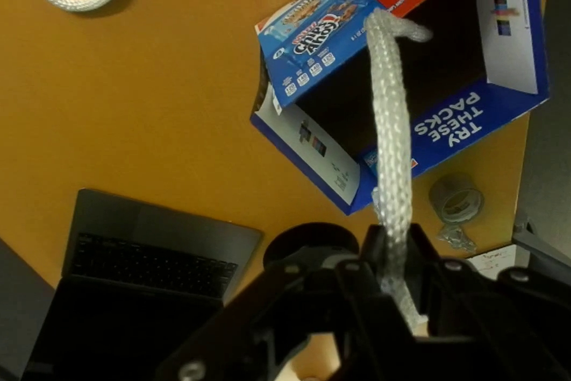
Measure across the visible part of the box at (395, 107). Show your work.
Real size ~ 27.6 cm
Edge pixels: (254, 107), (534, 107)
Apparent size = 534 - 254 = 280 px
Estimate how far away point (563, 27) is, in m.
1.591
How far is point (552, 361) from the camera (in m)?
0.077
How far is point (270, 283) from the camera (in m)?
0.116
